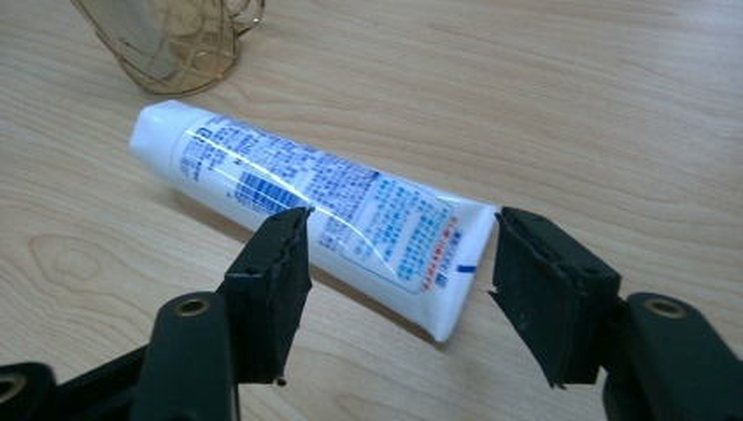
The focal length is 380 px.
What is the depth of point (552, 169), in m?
0.179
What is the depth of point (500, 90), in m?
0.212
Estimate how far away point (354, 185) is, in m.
0.149
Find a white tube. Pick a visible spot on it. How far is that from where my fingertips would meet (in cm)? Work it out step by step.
Where the fingertips would meet: pixel (401, 232), depth ≈ 11.2 cm
White tube: pixel (398, 234), depth ≈ 14.5 cm
Forward = object depth − fingertip depth = 14.5 − 11.2 = 3.3 cm
Right of the fingertips ≈ 0.2 cm
Down from the fingertips ≈ 0.3 cm
Straight-line distance = √(forward² + right² + down²) = √(3.3² + 0.2² + 0.3²) = 3.3 cm
